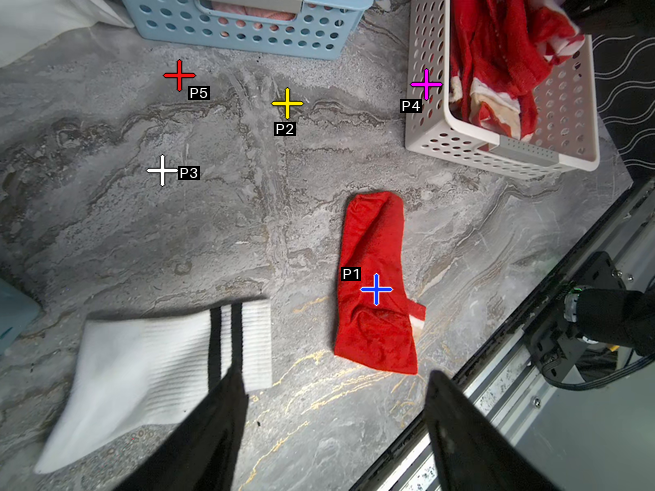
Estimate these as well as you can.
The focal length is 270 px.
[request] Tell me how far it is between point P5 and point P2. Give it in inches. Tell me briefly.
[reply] 4.0 inches
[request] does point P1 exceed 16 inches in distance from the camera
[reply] no
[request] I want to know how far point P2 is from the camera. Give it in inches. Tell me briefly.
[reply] Roughly 11.3 inches from the viewpoint.
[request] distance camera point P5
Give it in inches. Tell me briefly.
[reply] Somewhere near 10.2 inches.
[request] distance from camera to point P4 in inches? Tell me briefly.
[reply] Roughly 10.9 inches from the viewpoint.
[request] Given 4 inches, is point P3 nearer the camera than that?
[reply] no
